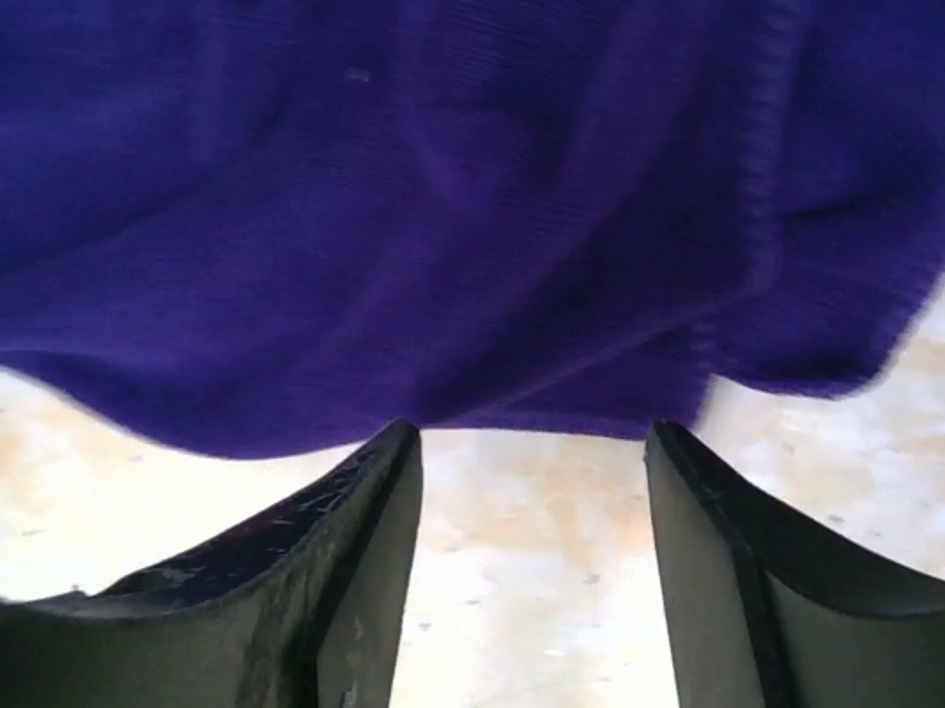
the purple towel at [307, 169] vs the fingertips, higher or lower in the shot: Higher
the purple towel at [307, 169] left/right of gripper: Left
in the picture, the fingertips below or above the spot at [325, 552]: Above
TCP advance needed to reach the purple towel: 5 centimetres
